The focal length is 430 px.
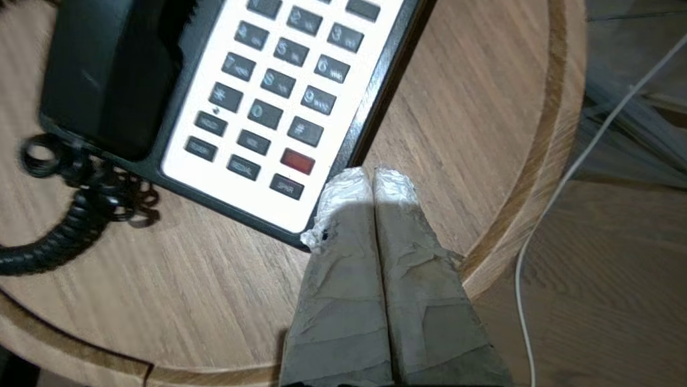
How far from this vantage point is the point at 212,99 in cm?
19.7

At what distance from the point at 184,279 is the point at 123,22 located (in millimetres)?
128

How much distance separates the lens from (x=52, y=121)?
17.8 cm

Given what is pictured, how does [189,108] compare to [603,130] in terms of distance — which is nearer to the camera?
[189,108]

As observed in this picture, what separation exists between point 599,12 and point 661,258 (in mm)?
501

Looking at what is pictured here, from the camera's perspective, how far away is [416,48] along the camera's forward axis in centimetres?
24.4

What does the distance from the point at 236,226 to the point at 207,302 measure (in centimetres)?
4.3

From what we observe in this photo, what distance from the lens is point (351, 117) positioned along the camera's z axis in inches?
7.78

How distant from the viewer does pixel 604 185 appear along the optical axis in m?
0.81

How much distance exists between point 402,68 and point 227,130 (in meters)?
0.10

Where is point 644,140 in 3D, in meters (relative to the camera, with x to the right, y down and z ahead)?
(0.476, -0.084, 0.687)

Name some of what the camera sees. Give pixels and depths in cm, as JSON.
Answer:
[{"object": "keys", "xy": [279, 86], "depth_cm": 19.7}]

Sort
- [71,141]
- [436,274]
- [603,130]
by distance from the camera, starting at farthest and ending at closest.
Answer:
[603,130] → [71,141] → [436,274]

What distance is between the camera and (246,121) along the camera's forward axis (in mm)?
199

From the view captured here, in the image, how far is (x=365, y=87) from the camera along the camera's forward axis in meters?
0.20

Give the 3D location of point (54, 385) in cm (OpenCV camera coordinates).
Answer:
(-54.3, 35.9, 76.7)

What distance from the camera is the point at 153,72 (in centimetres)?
18.3

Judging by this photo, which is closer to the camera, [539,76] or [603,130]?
[539,76]
